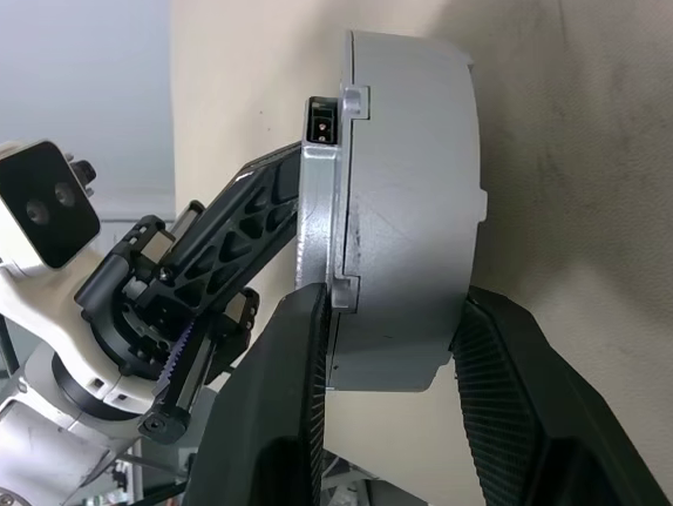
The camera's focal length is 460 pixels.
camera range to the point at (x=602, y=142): 9.9 centimeters
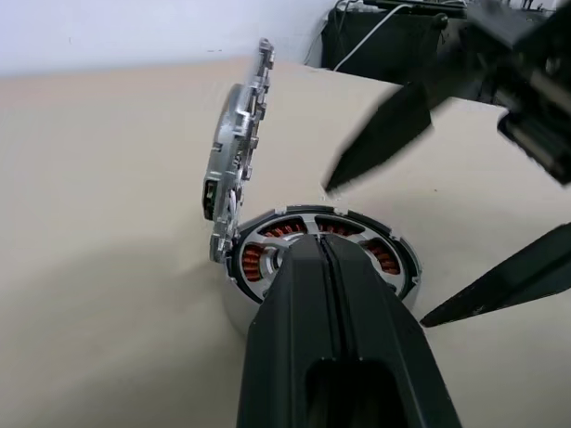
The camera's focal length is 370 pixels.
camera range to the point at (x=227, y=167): 11.8 centimeters
